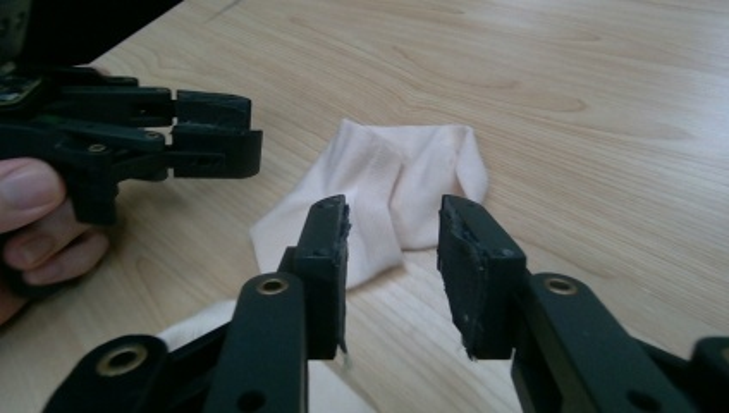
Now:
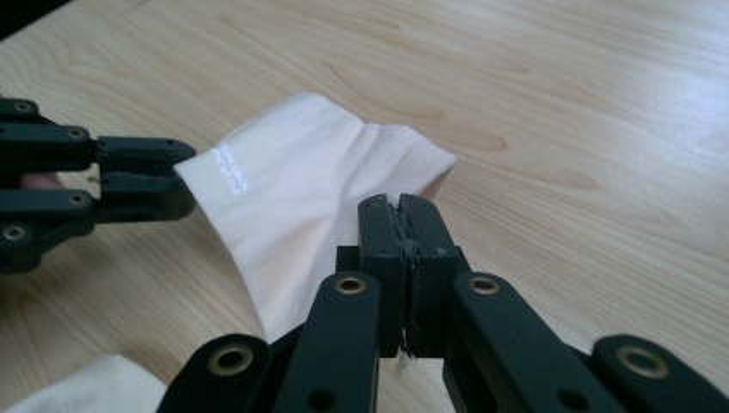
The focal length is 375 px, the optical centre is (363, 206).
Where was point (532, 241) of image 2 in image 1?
[625, 190]
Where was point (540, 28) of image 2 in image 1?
[607, 0]
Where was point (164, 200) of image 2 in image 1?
moved
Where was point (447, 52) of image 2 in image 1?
[514, 29]
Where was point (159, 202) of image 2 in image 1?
moved
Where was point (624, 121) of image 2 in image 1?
[713, 74]
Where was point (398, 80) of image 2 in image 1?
[467, 57]
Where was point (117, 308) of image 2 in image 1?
[222, 266]
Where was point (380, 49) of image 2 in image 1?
[447, 32]
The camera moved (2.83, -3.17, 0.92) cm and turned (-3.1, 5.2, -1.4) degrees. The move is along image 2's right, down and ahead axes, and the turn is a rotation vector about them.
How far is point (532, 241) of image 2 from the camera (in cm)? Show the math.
In image 1: (625, 190)
Lens distortion: small
With the camera's turn undone = (625, 190) rotated by (3.1, -5.2, 1.4) degrees = (579, 177)
Parallax in y = 177 - 241 = -64 px
Pixels from centre = 177 - 206 = -29 px
Depth = (focal length × move down - pixels from centre × move ahead) / parallax = (375 × (-3.17) - (-29) × 0.92) / (-64) = (-1188.75 - (-26.68)) / (-64) = -1162.07 / (-64) = 18.2 cm
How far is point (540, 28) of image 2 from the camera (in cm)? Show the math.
In image 1: (607, 0)
Lens distortion: small
With the camera's turn undone = (607, 0) rotated by (3.1, -5.2, 1.4) degrees = (573, -10)
Parallax in y = -10 - 28 = -38 px
Pixels from centre = -10 - 206 = -216 px
Depth = (focal length × move down - pixels from centre × move ahead) / parallax = (375 × (-3.17) - (-216) × 0.92) / (-38) = (-1188.75 - (-198.72)) / (-38) = -990.03 / (-38) = 26.1 cm
